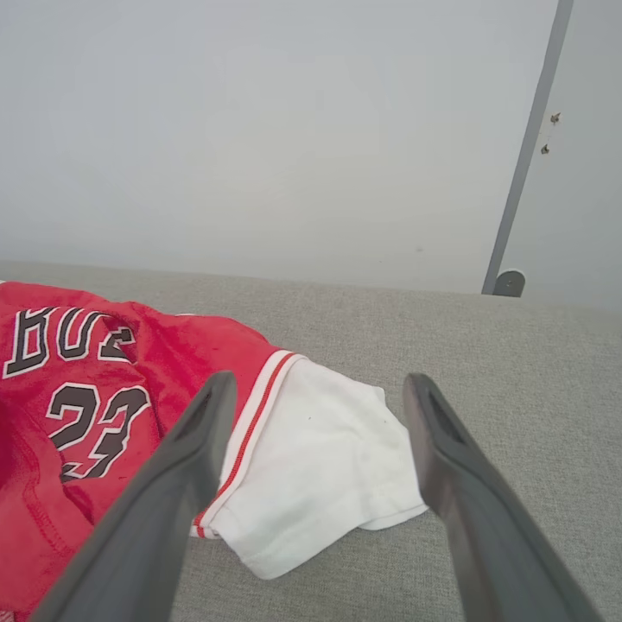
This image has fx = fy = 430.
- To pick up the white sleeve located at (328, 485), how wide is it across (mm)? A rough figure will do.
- ~90 mm.
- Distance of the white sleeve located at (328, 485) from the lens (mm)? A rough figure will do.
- ~231 mm.
